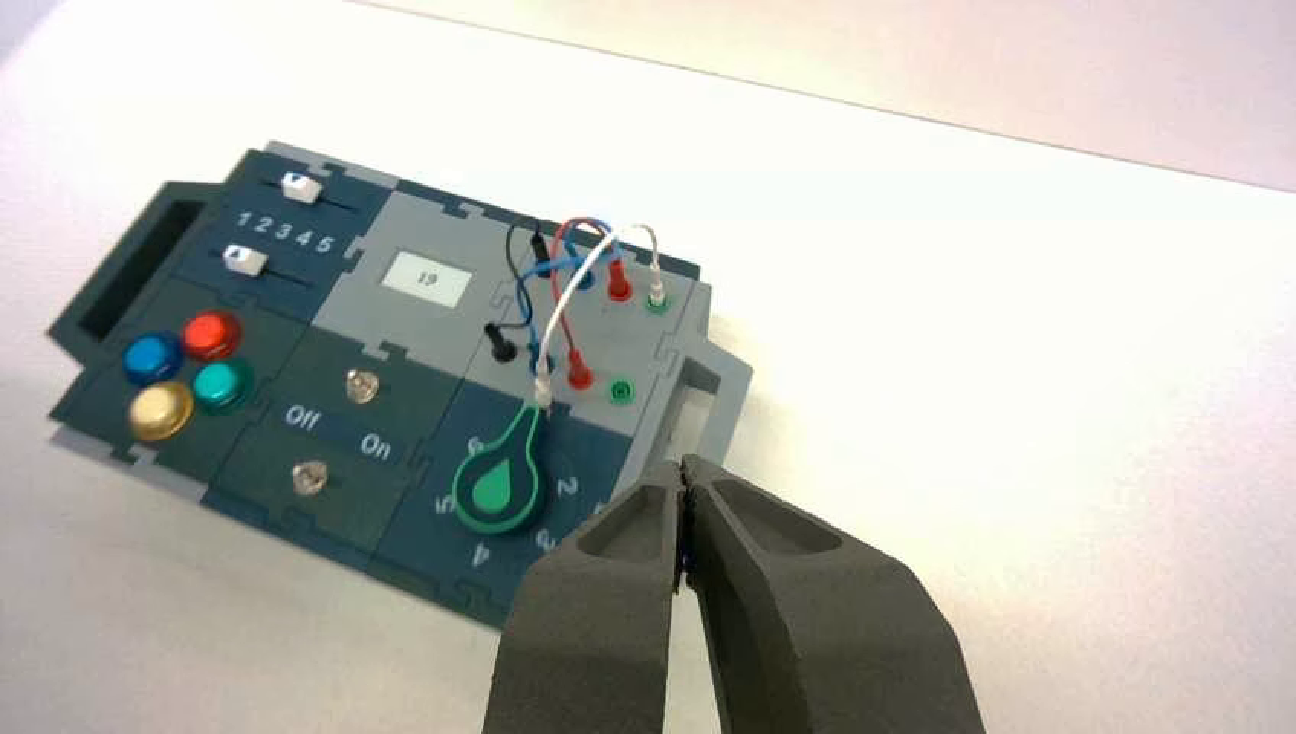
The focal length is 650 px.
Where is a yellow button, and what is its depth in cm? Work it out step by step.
Location: (164, 401)
Edges: (153, 386), (169, 436)
Span in pixels = √((169 − 153)² + (436 − 386)²) = 52 px
Physical span ≈ 2.9 cm
Distance from the camera = focal length × physical span / span in pixels = 650 × 2.9 / 52 = 36.2 cm
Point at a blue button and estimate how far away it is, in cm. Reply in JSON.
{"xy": [155, 358], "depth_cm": 36.4}
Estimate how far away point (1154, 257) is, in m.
0.459
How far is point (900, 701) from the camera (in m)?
0.070
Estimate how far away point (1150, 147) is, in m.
0.473
